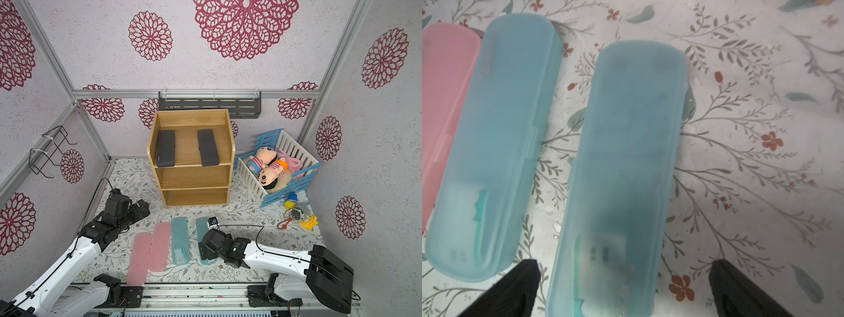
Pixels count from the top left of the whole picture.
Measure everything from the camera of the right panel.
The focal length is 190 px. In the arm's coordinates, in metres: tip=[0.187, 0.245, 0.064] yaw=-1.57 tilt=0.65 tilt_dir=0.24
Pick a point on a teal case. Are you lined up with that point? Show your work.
Teal case: at (628, 162)
Spot straight below the gripper: (634, 252)
Error right in the picture: about -0.007 m
Error up in the picture: about 0.062 m
Picture right, in the arm's axes = (cos(yaw), sin(yaw)) = (cos(-1.57), sin(-1.57)) = (0.001, -1.000)
Picture up, in the arm's axes = (-sin(yaw), cos(yaw)) = (1.000, 0.001)
Move = error right * picture right + error up * picture up = -0.007 * (0.001, -1.000) + 0.062 * (1.000, 0.001) = (0.062, 0.007) m
Goal = tip + move = (0.187, 0.245) + (0.062, 0.007) = (0.249, 0.252) m
Length of the move = sqrt(0.062^2 + 0.007^2) = 0.062 m
Lined up (within 0.02 m)? 0.062 >= 0.02, so no
